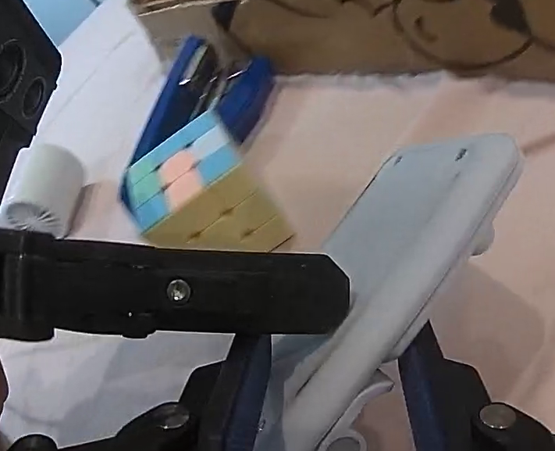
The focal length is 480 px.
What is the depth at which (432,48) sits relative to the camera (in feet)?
0.91

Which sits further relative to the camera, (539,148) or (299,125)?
(299,125)

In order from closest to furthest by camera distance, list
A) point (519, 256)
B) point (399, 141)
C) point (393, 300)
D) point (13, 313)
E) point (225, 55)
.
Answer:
point (13, 313), point (393, 300), point (519, 256), point (399, 141), point (225, 55)

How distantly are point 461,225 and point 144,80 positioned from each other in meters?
0.44

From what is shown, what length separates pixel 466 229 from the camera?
0.352 ft

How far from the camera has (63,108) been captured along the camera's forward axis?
541 mm

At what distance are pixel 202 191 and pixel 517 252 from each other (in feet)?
0.50

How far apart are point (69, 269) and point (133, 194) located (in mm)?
165

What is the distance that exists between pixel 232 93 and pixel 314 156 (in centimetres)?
7.9

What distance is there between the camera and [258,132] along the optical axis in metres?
0.34

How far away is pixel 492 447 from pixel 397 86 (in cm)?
27.4

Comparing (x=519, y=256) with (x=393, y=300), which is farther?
(x=519, y=256)

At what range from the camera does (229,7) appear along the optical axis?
316 millimetres

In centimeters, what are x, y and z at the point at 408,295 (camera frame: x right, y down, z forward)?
(2.9, 1.6, 10.3)

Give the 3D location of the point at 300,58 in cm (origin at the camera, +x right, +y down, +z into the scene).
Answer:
(1.6, -12.4, 33.8)

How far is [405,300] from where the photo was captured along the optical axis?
0.337 feet

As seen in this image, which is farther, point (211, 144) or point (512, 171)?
point (211, 144)

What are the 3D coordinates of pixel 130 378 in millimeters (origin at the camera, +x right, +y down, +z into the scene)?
(-87, 89, 260)

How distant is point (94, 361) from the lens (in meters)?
0.28

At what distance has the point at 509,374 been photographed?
0.572 ft

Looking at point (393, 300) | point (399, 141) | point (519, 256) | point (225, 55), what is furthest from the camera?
point (225, 55)

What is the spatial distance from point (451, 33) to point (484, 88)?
4.1 centimetres

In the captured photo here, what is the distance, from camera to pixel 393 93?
301 mm
